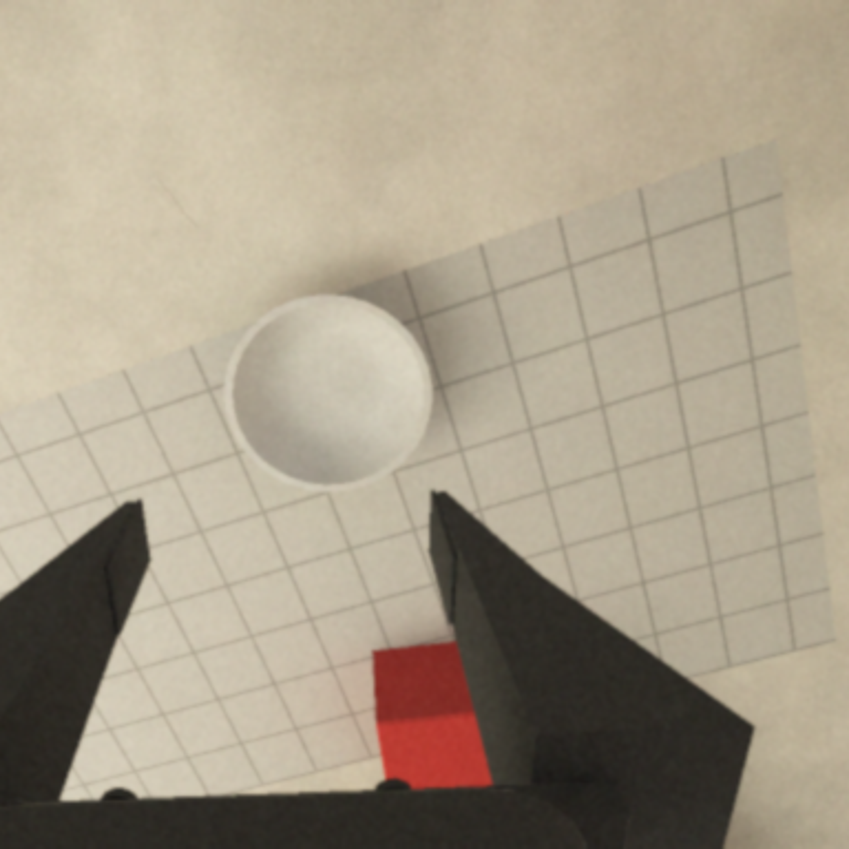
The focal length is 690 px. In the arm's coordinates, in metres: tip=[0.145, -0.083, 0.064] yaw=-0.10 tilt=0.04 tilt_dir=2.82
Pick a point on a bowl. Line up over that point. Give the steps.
Bowl: at (328, 392)
Going straight down, the gripper lands at: (310, 387)
Error right in the image ≈ 0.007 m
Error up in the image ≈ -0.002 m
Image right, in the arm's axes = (cos(yaw), sin(yaw)) = (cos(-0.10), sin(-0.10)) = (0.995, -0.100)
Image up, in the arm's axes = (-sin(yaw), cos(yaw)) = (0.100, 0.995)
Move = error right · image right + error up · image up = 0.007 · (0.995, -0.100) + (-0.002) · (0.100, 0.995) = (0.007, -0.003) m
New position = tip + move = (0.145, -0.083) + (0.007, -0.003) = (0.152, -0.086) m
Length of the move = √(0.007² + (-0.003)²) = 0.008 m
Lined up before the move (within 0.02 m)? 0.008 < 0.02, so yes
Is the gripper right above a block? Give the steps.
Block: at (427, 717)
Going straight down, the gripper lands at: (310, 387)
Error right in the image ≈ 0.045 m
Error up in the image ≈ -0.127 m
Image right, in the arm's axes = (cos(yaw), sin(yaw)) = (cos(-0.10), sin(-0.10)) = (0.995, -0.100)
Image up, in the arm's axes = (-sin(yaw), cos(yaw)) = (0.100, 0.995)
Move = error right · image right + error up · image up = 0.045 · (0.995, -0.100) + (-0.127) · (0.100, 0.995) = (0.032, -0.131) m
New position = tip + move = (0.145, -0.083) + (0.032, -0.131) = (0.177, -0.214) m
Length of the move = √(0.032² + (-0.131)²) = 0.135 m
Lined up (within 0.02 m)? 0.135 ≥ 0.02, so no
